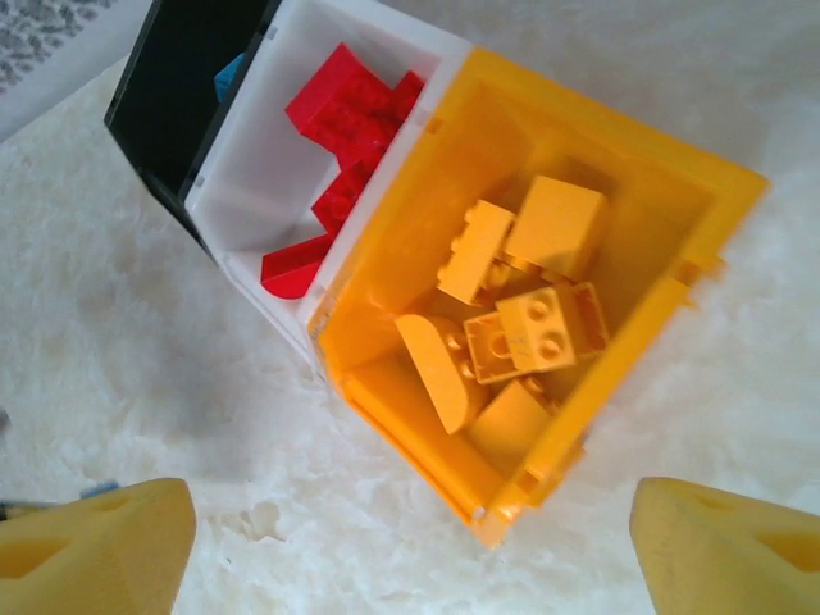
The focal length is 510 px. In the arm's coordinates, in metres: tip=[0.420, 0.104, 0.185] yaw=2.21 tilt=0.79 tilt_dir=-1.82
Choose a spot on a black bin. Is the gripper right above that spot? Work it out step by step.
Black bin: pixel (181, 77)
Where the gripper would land: (559, 445)
Error right in the image: about -0.261 m
Error up in the image: about 0.234 m
Image right, in the arm's axes = (cos(yaw), sin(yaw)) = (cos(2.21), sin(2.21)) = (-0.597, 0.803)
Image up, in the arm's axes = (-sin(yaw), cos(yaw)) = (-0.803, -0.597)
Move = error right * image right + error up * image up = -0.261 * (-0.597, 0.803) + 0.234 * (-0.803, -0.597) = (-0.032, -0.349) m
Goal = tip + move = (0.420, 0.104) + (-0.032, -0.349) = (0.388, -0.245) m
Length of the move = sqrt((-0.032)^2 + (-0.349)^2) = 0.350 m
Lined up (within 0.02 m)? 0.350 >= 0.02, so no
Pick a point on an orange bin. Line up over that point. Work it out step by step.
Orange bin: pixel (399, 424)
Where the gripper would land: (559, 445)
Error right in the image: about -0.088 m
Error up in the image: about 0.001 m
Image right, in the arm's axes = (cos(yaw), sin(yaw)) = (cos(2.21), sin(2.21)) = (-0.597, 0.803)
Image up, in the arm's axes = (-sin(yaw), cos(yaw)) = (-0.803, -0.597)
Move = error right * image right + error up * image up = -0.088 * (-0.597, 0.803) + 0.001 * (-0.803, -0.597) = (0.052, -0.071) m
Goal = tip + move = (0.420, 0.104) + (0.052, -0.071) = (0.472, 0.033) m
Length of the move = sqrt(0.052^2 + (-0.071)^2) = 0.088 m
Lined up before moving (within 0.02 m)? 0.088 >= 0.02, so no
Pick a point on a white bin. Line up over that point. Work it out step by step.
White bin: pixel (258, 192)
Where the gripper would land: (559, 445)
Error right in the image: about -0.186 m
Error up in the image: about 0.136 m
Image right, in the arm's axes = (cos(yaw), sin(yaw)) = (cos(2.21), sin(2.21)) = (-0.597, 0.803)
Image up, in the arm's axes = (-sin(yaw), cos(yaw)) = (-0.803, -0.597)
Move = error right * image right + error up * image up = -0.186 * (-0.597, 0.803) + 0.136 * (-0.803, -0.597) = (0.002, -0.231) m
Goal = tip + move = (0.420, 0.104) + (0.002, -0.231) = (0.422, -0.127) m
Length of the move = sqrt(0.002^2 + (-0.231)^2) = 0.231 m
Lined up before moving (within 0.02 m)? 0.231 >= 0.02, so no
